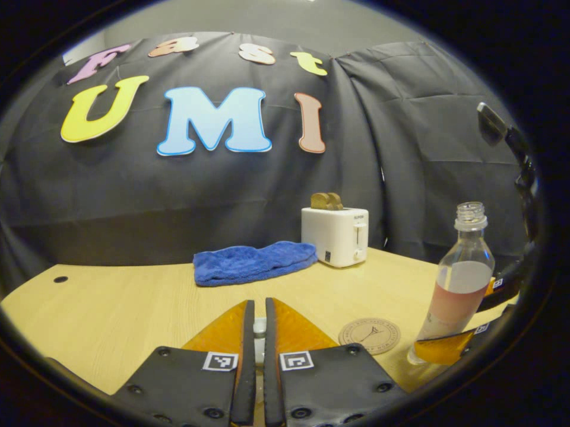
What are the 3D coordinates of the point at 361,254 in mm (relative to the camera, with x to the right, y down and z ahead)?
(240, 141, 544)

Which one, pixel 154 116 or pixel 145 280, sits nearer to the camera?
pixel 145 280

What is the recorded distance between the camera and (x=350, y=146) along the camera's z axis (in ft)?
2.962

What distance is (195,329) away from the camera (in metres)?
0.229

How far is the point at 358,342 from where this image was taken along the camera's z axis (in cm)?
19.9

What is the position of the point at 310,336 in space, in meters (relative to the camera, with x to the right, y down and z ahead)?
(0.017, 0.076, 0.083)

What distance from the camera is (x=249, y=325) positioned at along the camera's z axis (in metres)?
0.092

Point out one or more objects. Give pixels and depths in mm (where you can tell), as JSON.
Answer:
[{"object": "folded blue towel", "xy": [253, 263], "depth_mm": 519}, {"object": "wooden table", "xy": [116, 308], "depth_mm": 217}, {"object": "round coaster", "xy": [370, 336], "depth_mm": 209}, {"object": "white toaster", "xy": [336, 236], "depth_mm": 536}, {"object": "bottle", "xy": [462, 279]}]

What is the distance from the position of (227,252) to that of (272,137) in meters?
0.516

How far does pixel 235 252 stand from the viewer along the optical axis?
1.934 feet

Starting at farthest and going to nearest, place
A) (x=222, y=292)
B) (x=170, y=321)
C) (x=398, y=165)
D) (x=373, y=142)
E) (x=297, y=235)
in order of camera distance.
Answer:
(x=373, y=142)
(x=398, y=165)
(x=297, y=235)
(x=222, y=292)
(x=170, y=321)

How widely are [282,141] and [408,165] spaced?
65.7 centimetres

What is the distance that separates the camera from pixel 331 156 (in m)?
0.845

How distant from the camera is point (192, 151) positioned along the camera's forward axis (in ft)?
1.772

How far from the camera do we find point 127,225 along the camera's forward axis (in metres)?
0.441

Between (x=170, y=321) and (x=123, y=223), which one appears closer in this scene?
(x=170, y=321)

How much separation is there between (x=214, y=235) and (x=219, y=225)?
4.2 cm

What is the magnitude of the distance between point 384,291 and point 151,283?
0.577 m
